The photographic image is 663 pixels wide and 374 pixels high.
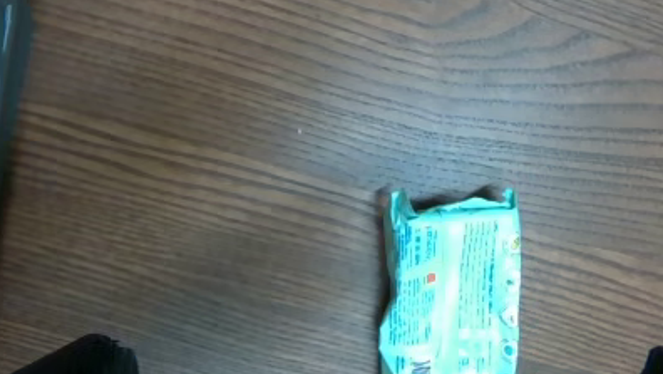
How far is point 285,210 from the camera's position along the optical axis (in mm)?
300

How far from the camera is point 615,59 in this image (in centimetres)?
30.3

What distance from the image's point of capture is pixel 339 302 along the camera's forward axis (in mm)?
303

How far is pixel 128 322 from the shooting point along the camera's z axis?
30.0cm

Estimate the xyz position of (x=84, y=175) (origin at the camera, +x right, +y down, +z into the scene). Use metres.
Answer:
(-0.128, -0.006, 0.296)

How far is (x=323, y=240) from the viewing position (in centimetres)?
30.1

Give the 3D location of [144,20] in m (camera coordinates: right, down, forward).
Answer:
(-0.097, -0.087, 0.292)

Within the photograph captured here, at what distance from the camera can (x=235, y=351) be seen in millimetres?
303

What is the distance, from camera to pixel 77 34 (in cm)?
29.2

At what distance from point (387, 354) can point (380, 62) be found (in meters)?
0.16

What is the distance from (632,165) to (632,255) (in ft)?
0.18

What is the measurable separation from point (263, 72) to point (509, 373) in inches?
8.19

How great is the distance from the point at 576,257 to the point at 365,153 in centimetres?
13.8

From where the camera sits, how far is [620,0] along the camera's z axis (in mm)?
302

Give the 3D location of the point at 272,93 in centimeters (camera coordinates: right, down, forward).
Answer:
(-3.1, -5.0, 29.6)

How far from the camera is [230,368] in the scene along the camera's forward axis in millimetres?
303

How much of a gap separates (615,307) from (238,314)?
8.61 inches

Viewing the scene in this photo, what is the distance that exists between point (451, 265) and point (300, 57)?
13.6 centimetres
